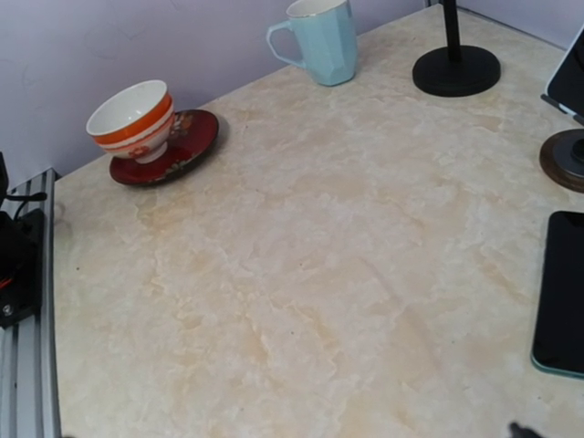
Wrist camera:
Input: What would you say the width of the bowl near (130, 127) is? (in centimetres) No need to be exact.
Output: About 10 centimetres.
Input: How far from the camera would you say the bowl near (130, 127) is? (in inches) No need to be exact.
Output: Roughly 21 inches.
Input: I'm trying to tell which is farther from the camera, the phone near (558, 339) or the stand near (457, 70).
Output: Looks like the stand.
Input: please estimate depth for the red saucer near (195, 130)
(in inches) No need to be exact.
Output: Looks like 25 inches.
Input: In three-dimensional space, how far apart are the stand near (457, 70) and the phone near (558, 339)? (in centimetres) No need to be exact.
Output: Just about 37 centimetres.
